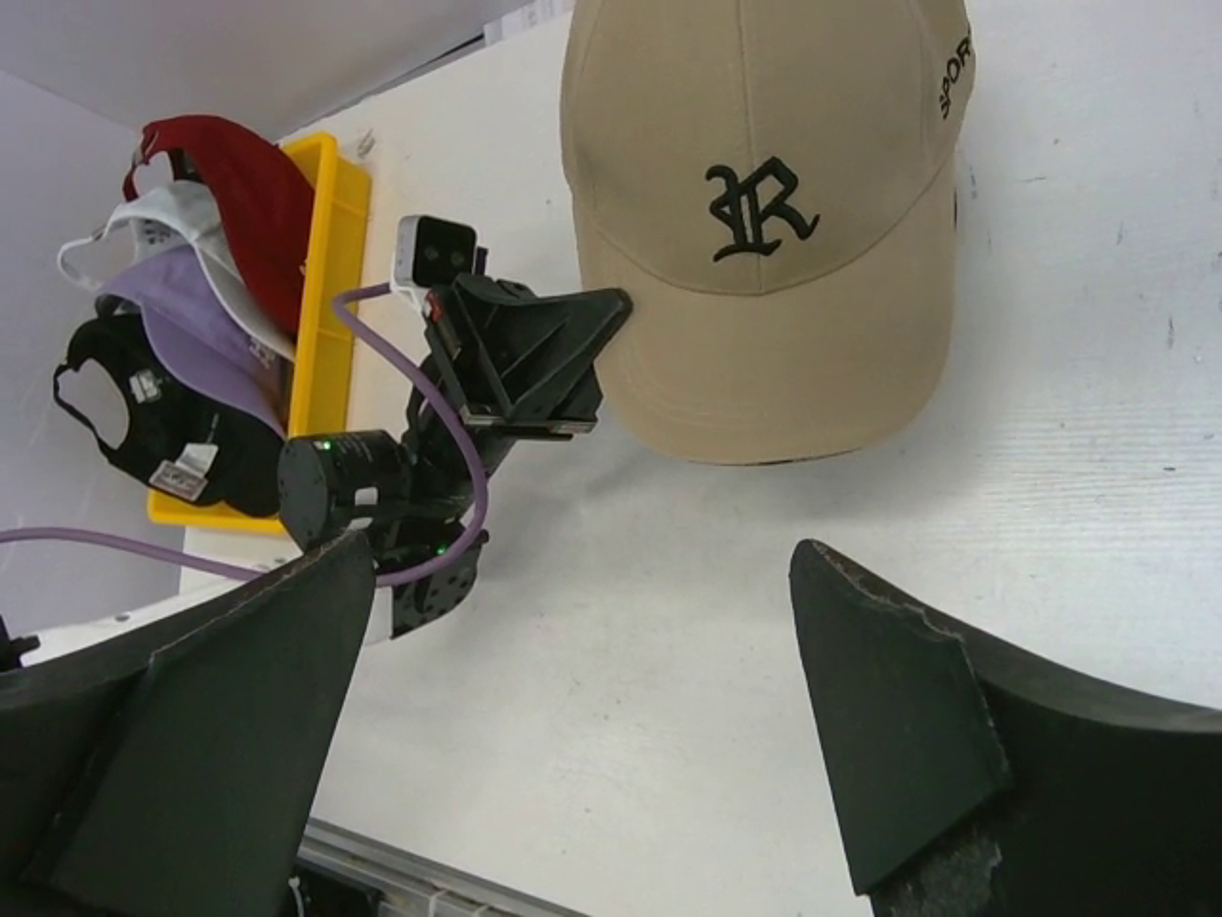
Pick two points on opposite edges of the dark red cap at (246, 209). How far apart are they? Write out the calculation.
True size ≈ 18.4 cm
Edges: (148, 127), (304, 258)
Apparent size = √((304 - 148)² + (258 - 127)²) = 204 px
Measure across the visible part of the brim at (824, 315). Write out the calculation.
True size ≈ 15.1 cm
Edges: (615, 339), (953, 301)
Apparent size = √((953 - 615)² + (339 - 301)²) = 340 px
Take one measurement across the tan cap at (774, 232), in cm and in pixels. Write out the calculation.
True size ≈ 17.2 cm
Edges: (577, 232), (953, 232)
Apparent size = 953 - 577 = 376 px
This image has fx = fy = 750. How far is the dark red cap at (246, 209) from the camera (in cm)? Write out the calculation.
Depth = focal length × true size / apparent size = 750 × 18.4 / 204 = 67.6 cm
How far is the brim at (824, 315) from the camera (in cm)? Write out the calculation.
Depth = focal length × true size / apparent size = 750 × 15.1 / 340 = 33.3 cm
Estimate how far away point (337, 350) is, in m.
0.701
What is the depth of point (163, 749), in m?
0.081
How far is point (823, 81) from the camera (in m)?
0.272
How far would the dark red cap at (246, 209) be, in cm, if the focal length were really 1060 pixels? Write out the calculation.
Depth = focal length × true size / apparent size = 1060 × 18.4 / 204 = 95.6 cm
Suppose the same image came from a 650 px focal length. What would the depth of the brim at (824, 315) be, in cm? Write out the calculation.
Depth = focal length × true size / apparent size = 650 × 15.1 / 340 = 28.9 cm
